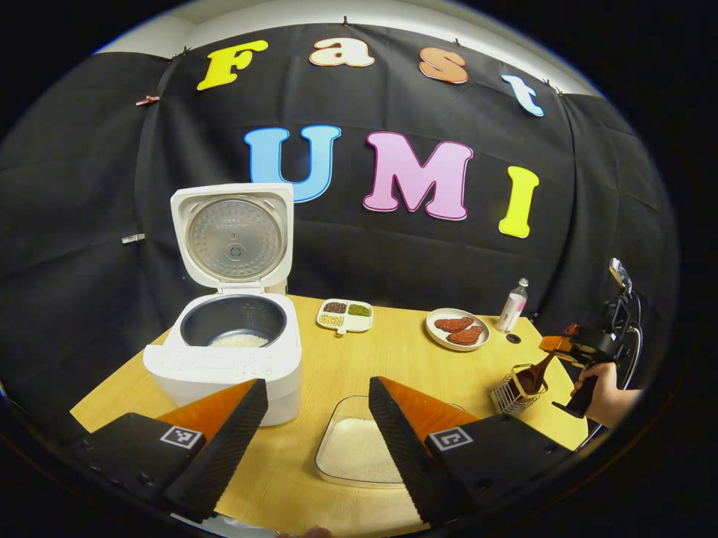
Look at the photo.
- Estimate the camera's range to the bottle at (512, 305). (Unit: meters) Just the number.
= 0.635
- Distance from camera: which is greater, the wooden table at (405, 359) or the rice cooker at (229, 351)?
= wooden table
- How far into the scene is the spot at pixel (214, 229), counting from the camera? (Unit: meters) Just the number.
= 0.396
- Tell me: the spot at pixel (248, 377) or the spot at pixel (182, 152), which is nearer the camera?
= spot at pixel (248, 377)
- What's the range from the camera to the spot at pixel (516, 265)? (Unit: meters) Just the number.
= 0.786
